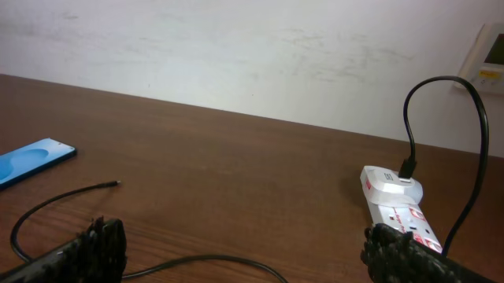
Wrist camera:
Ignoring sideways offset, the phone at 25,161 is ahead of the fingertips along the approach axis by 252 mm.
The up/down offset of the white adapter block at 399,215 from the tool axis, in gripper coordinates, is 155 mm down.
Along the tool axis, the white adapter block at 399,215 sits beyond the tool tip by 191 mm.
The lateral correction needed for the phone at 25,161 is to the left.
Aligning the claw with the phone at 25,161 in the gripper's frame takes 332 mm left and 112 mm down.
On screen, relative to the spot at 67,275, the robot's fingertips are higher.
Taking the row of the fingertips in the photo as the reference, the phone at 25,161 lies above it.
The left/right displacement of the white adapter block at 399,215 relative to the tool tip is 195 mm right.
